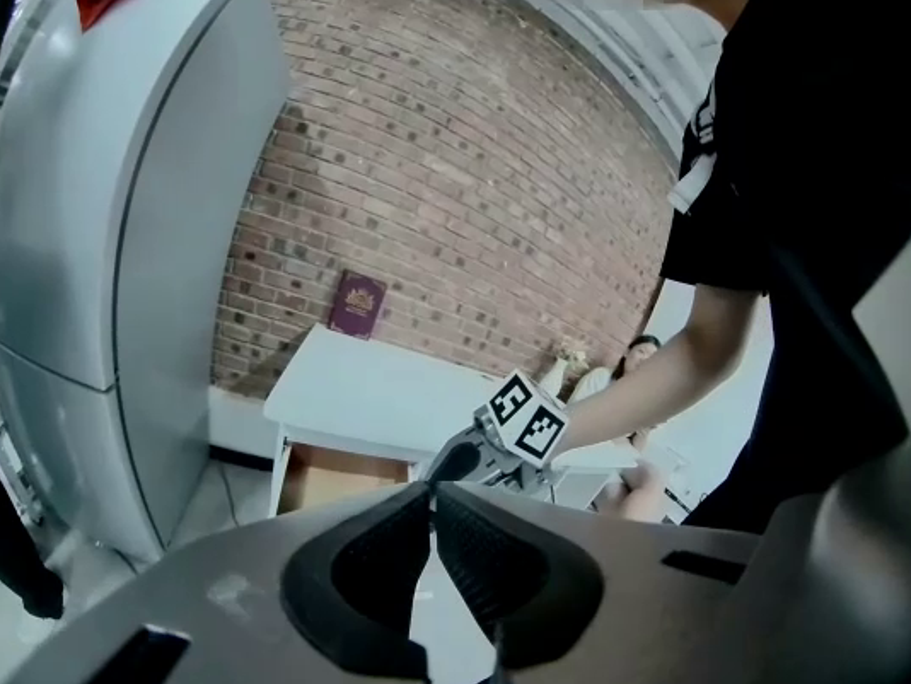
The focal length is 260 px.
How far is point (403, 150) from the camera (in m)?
0.737
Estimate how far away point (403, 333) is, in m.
0.985
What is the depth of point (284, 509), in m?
0.467
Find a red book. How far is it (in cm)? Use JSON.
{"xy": [359, 299], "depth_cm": 85.4}
